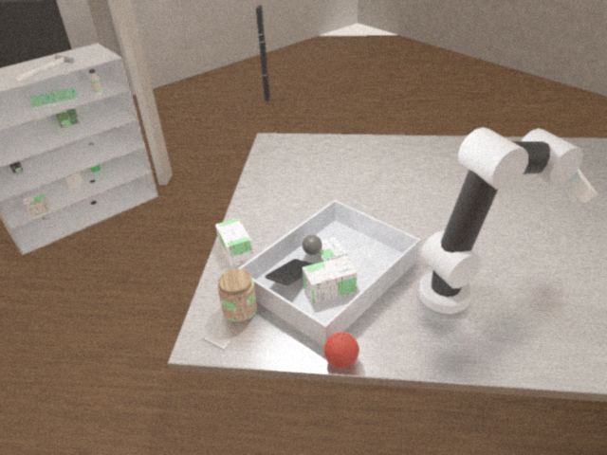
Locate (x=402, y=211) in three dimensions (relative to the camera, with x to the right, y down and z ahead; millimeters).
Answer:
(311, -49, 1629)

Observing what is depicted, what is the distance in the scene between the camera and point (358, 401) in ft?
6.462

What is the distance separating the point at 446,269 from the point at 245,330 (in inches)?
19.86

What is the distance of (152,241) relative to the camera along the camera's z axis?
279.5 cm

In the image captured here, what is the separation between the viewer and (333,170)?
184.2 cm

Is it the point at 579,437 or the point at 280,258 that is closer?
the point at 280,258

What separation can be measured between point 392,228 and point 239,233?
427mm

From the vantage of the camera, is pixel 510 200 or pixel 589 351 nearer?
pixel 589 351

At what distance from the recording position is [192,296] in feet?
8.047

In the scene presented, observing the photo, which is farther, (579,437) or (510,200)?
(579,437)

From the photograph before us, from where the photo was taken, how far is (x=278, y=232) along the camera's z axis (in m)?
1.575

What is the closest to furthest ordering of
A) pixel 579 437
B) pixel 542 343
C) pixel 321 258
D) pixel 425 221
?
1. pixel 542 343
2. pixel 321 258
3. pixel 425 221
4. pixel 579 437

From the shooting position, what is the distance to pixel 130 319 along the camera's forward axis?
92.58 inches

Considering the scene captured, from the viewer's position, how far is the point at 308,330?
4.057 ft

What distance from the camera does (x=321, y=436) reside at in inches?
73.40

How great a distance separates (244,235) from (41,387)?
49.49 inches

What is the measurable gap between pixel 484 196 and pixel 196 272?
1.747 m

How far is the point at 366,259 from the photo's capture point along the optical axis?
145.7 centimetres

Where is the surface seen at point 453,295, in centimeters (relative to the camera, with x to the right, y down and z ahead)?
(37.2, 16.8, 128.4)

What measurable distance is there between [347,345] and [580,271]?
2.307ft

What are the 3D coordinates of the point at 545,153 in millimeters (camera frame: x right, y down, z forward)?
(537, -165, 1151)

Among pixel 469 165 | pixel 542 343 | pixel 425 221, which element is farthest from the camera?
pixel 425 221

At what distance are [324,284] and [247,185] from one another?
621mm
